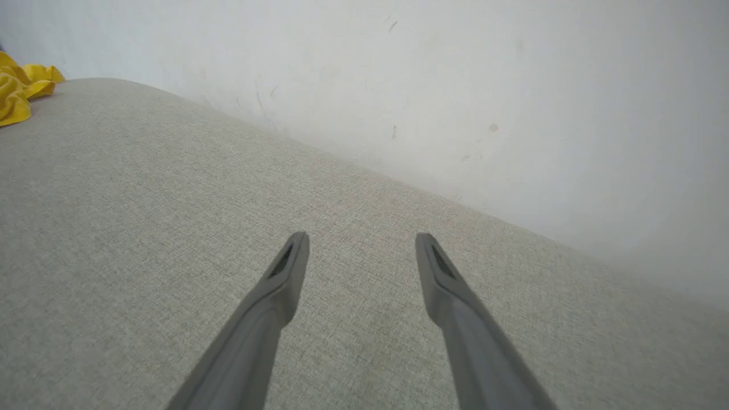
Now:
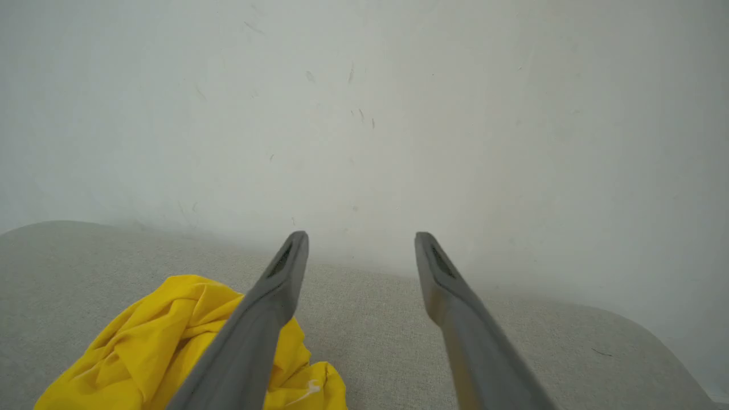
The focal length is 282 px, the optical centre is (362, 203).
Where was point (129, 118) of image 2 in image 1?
out of view
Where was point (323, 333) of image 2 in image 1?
hidden
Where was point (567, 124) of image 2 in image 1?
out of view
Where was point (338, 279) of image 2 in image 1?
[467, 219]
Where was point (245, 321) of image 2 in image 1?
on the gripper
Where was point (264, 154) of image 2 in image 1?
[383, 21]
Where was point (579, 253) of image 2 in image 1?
out of view
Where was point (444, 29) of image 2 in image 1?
out of view
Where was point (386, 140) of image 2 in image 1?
[603, 15]
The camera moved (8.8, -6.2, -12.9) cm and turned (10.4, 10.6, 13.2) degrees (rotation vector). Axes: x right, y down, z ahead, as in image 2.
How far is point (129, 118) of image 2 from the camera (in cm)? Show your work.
Match in image 1: out of view, so can't triangulate
Depth by eye ≈ 52.6 cm
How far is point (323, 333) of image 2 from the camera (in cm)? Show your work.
Match in image 1: hidden, so can't triangulate
Depth by eye ≈ 30.1 cm
